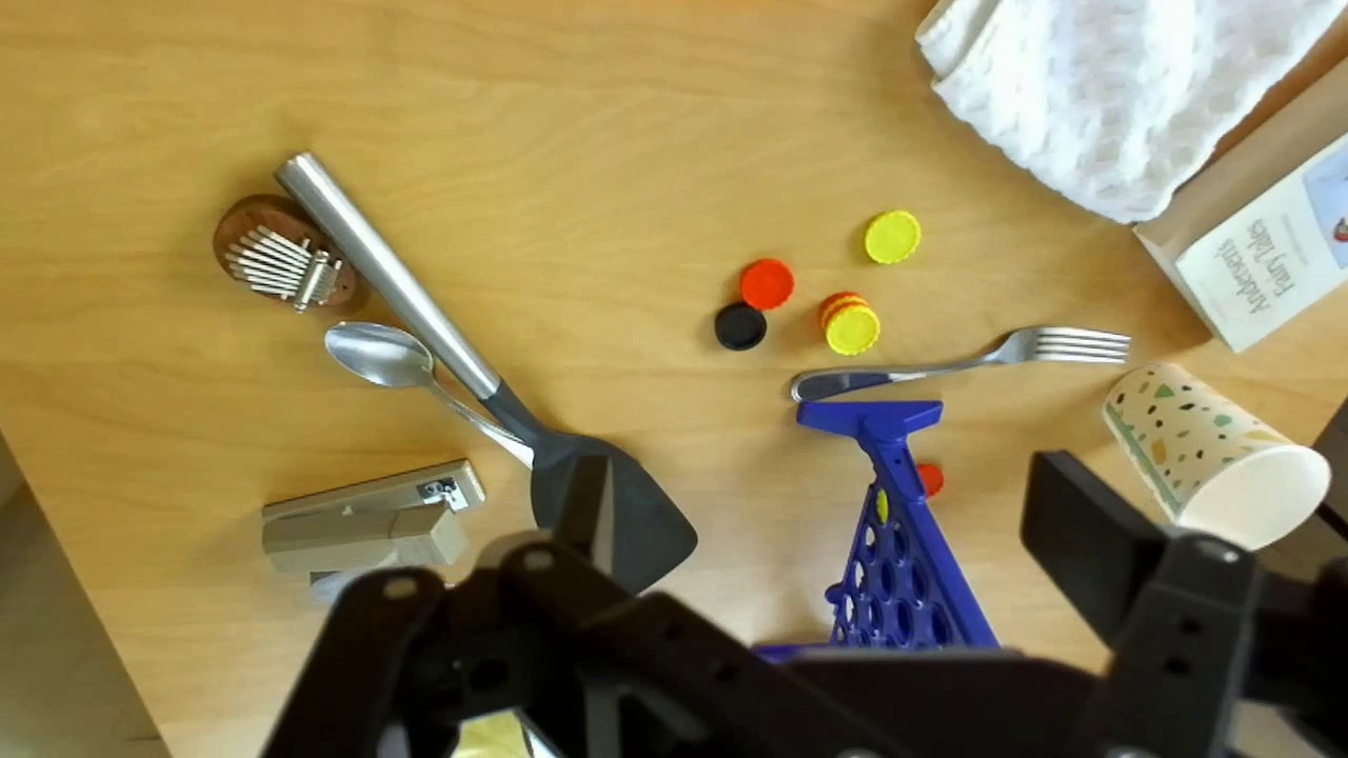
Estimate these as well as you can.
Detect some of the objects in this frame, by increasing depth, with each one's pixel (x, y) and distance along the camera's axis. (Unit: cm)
1. white cloth: [1112, 105], 39.6 cm
2. metal spoon: [384, 356], 43.6 cm
3. white book: [1259, 237], 44.7 cm
4. yellow game disc: [892, 236], 44.9 cm
5. red game disc: [767, 284], 45.3 cm
6. blue connect four frame: [902, 586], 45.7 cm
7. speckled paper cup: [1212, 464], 46.6 cm
8. black game disc: [739, 326], 47.0 cm
9. yellow game disc: [852, 330], 47.0 cm
10. beige stapler: [410, 518], 47.8 cm
11. metal fork: [1047, 343], 51.2 cm
12. black spatula: [652, 535], 52.4 cm

